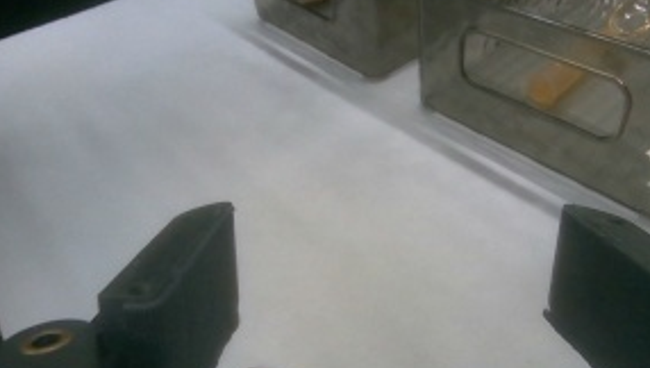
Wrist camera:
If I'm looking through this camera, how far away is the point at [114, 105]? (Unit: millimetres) roughly 347 mm
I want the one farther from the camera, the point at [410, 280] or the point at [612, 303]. the point at [410, 280]
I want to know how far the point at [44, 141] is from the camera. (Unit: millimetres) roughly 329 mm
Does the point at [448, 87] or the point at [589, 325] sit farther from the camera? the point at [448, 87]
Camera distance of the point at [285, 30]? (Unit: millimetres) roughly 386 mm
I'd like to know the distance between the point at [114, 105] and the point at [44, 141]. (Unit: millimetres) roughly 50 mm
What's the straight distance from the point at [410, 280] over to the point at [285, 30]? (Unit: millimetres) roughly 247 mm
